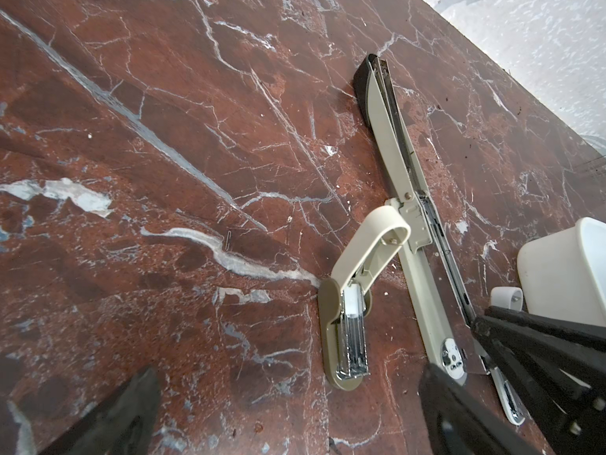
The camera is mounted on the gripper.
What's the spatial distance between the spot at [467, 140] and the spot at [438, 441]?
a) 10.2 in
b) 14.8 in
b) 14.8 in
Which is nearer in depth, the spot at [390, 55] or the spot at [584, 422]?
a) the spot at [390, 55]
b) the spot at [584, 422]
b) the spot at [584, 422]
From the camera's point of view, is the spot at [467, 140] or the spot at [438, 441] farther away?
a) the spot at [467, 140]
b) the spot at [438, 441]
a) the spot at [467, 140]
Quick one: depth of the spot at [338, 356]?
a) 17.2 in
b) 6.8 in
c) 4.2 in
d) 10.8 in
b) 6.8 in
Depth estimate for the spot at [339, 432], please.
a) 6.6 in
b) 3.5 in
a) 6.6 in
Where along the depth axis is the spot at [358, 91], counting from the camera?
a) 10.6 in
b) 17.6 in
a) 10.6 in
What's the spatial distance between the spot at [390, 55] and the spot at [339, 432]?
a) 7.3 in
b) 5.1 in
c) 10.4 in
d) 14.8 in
d) 14.8 in
